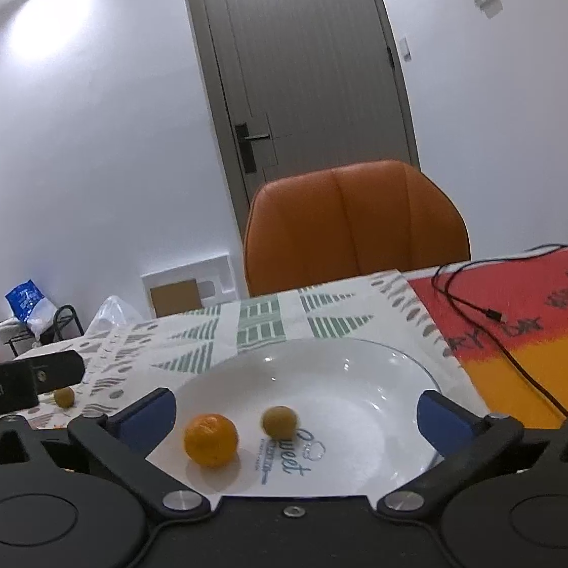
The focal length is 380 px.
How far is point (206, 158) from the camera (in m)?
1.581
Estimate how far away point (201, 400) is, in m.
0.291
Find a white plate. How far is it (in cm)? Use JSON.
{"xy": [350, 372], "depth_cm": 29.6}
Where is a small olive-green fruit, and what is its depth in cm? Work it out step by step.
Pixel: (280, 420)
Opposite edges: (261, 423), (297, 423)
Span in pixels = 297 - 261 = 36 px
Physical span: about 2.6 cm
Distance from the camera = focal length * physical span / span in pixels = 380 * 2.6 / 36 = 27.4 cm
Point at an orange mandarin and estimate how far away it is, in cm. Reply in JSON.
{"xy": [211, 440], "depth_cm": 23.6}
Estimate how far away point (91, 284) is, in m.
1.752
